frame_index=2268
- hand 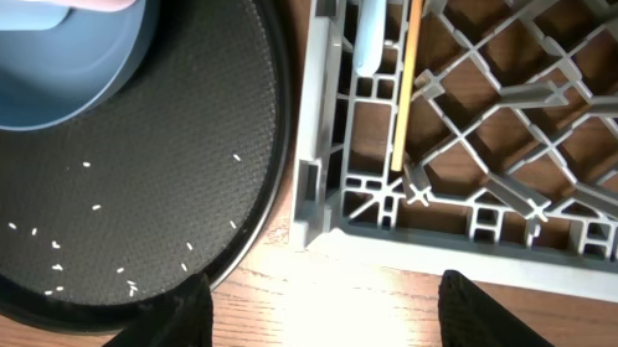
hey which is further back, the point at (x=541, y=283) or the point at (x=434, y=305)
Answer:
The point at (x=434, y=305).
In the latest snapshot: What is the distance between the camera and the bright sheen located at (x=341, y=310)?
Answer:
30.3 centimeters.
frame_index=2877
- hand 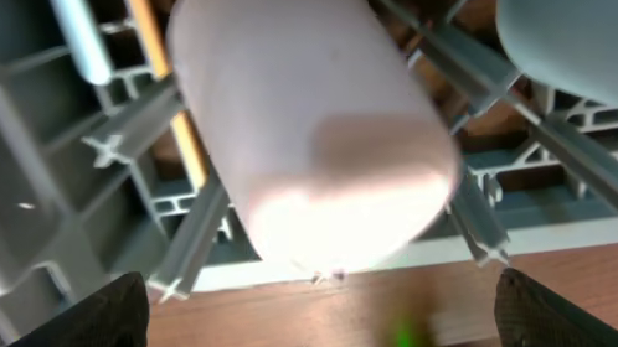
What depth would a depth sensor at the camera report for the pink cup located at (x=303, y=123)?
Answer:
9.3 centimeters.
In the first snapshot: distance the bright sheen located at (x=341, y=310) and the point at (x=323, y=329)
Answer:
2.1 centimeters.
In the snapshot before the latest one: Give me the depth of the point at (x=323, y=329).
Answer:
30.8 centimeters.
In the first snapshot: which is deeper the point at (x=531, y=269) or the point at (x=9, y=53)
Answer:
The point at (x=9, y=53).
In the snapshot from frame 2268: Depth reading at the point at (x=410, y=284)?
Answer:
28.9 centimeters.
